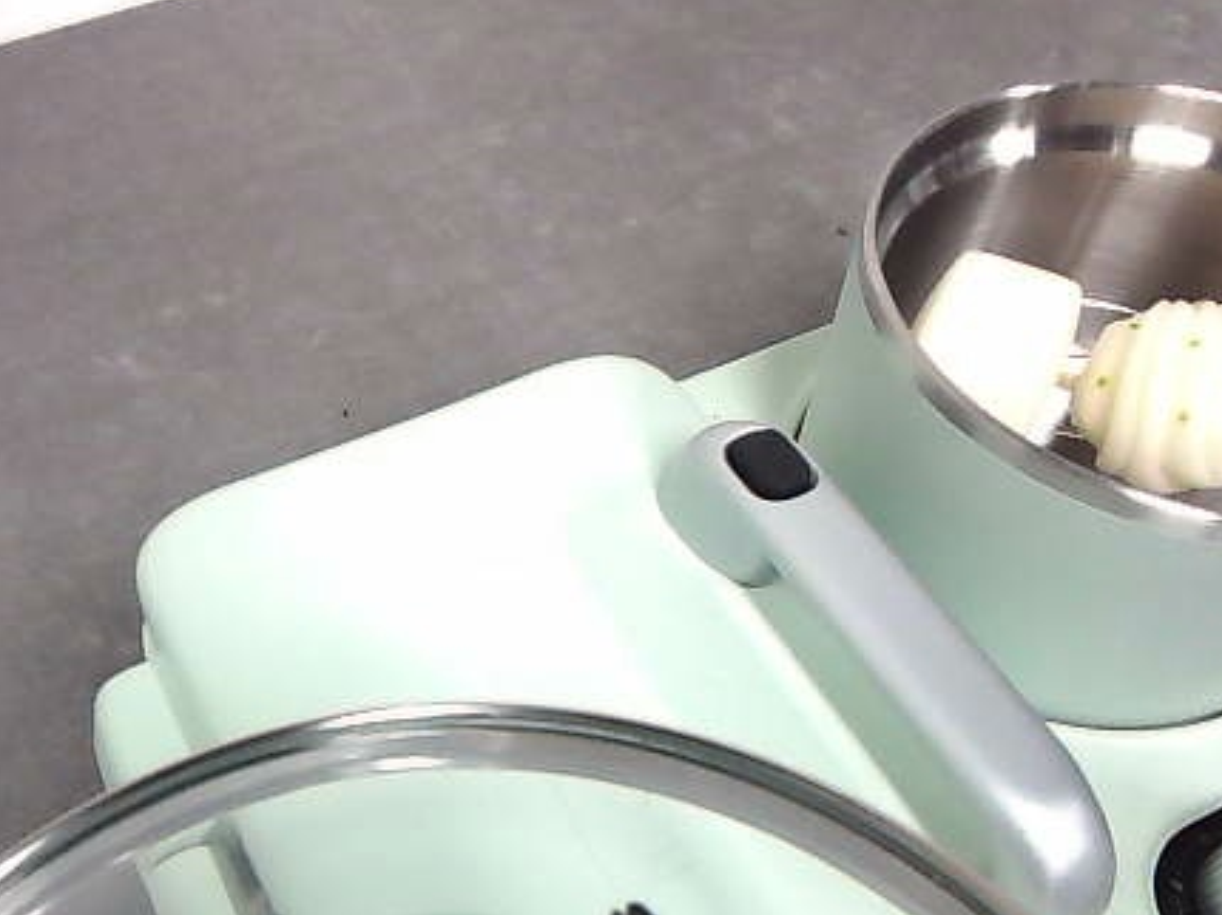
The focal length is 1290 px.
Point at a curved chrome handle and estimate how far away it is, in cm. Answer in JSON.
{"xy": [996, 791], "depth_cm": 25.7}
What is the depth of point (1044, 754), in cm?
25.7
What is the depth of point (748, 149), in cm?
56.6
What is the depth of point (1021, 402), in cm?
32.0
